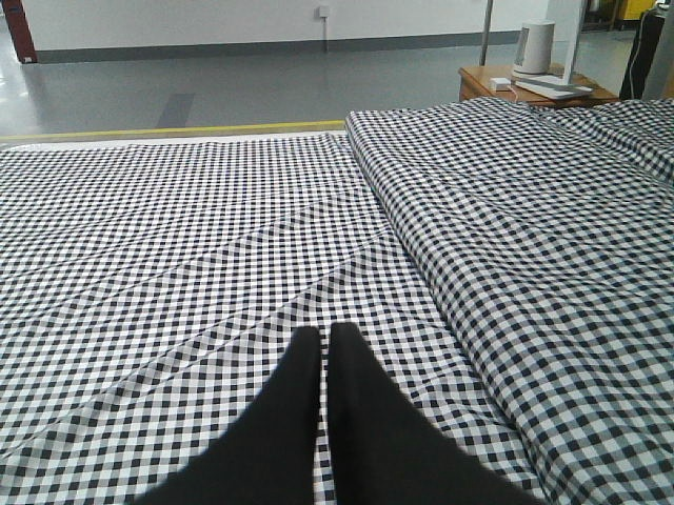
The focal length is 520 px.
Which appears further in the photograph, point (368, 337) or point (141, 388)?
point (368, 337)

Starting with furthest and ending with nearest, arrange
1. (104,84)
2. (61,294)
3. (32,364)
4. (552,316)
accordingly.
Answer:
(104,84) > (61,294) > (32,364) > (552,316)

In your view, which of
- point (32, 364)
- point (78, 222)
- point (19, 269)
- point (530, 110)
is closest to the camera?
point (32, 364)

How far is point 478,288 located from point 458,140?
0.556 m

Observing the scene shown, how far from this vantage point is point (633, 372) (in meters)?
0.571

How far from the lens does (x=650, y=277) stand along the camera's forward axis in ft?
2.290

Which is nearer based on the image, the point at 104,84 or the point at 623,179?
the point at 623,179

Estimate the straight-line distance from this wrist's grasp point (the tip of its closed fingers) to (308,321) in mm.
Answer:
672

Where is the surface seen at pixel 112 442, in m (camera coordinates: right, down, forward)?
(-0.247, 0.244, 0.600)

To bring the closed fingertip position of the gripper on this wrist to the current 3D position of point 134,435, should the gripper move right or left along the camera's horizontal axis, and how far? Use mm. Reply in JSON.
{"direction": "left", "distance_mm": 225}

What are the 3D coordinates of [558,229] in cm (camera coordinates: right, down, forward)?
(36.6, -0.1, 82.4)

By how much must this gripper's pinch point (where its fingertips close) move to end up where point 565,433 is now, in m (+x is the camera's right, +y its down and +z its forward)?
(0.236, 0.172, 0.399)

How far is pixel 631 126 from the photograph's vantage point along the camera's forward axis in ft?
4.383

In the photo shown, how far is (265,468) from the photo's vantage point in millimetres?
64

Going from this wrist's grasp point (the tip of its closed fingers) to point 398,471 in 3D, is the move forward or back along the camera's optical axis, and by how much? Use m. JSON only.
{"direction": "back", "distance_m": 0.057}

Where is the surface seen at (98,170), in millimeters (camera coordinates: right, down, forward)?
(-565, -147, 1290)

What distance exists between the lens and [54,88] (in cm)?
388.5

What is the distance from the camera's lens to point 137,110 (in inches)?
132.44

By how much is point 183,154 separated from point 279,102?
2167 millimetres

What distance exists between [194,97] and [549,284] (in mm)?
3253

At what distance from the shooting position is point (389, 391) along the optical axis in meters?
0.087

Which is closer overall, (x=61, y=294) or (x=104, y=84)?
(x=61, y=294)

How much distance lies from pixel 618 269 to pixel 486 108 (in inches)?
28.45

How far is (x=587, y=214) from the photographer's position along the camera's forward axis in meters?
0.860

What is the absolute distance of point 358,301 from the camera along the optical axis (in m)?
0.823

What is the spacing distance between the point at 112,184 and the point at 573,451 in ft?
3.521

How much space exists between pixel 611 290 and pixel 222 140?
1076 mm
